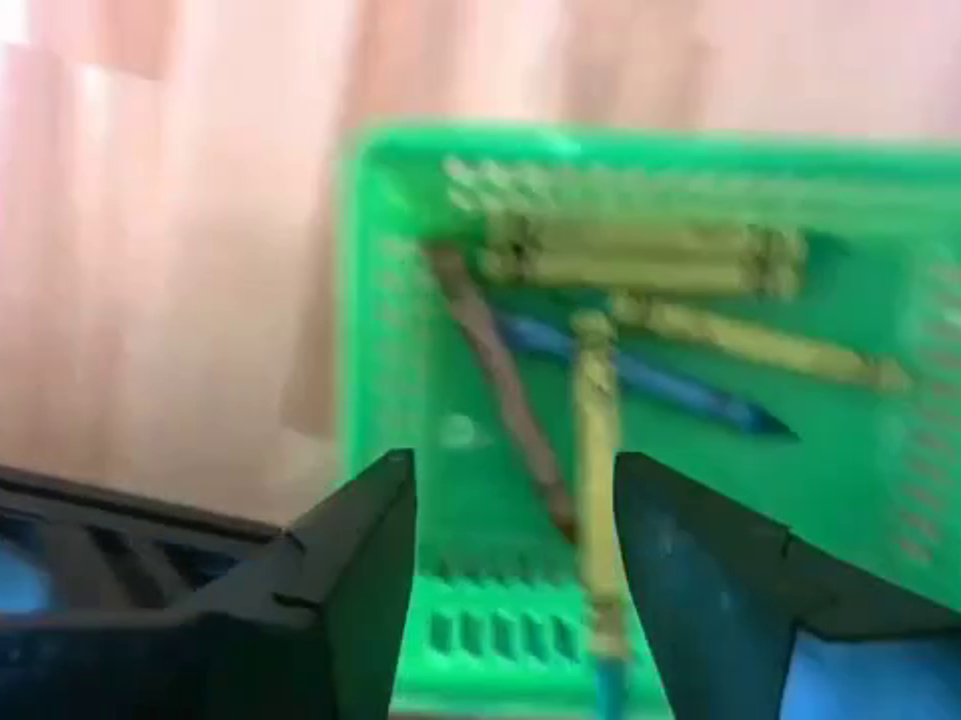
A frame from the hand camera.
Would a gripper entering from the right border of the photo reach the green tray at pixel column 929, row 479 sooner than one entering from the left border? Return JSON.
Answer: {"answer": "yes"}
To put the blue crayon at pixel column 529, row 337 on the opposite side of the yellow crayon at pixel column 809, row 357 in the camera's view, should it be moved left or right? Return JSON.
Answer: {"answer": "right"}
Would a small move of the gripper to the camera's right take it farther from the yellow crayon at pixel column 809, row 357? Return JSON.
Answer: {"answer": "no"}
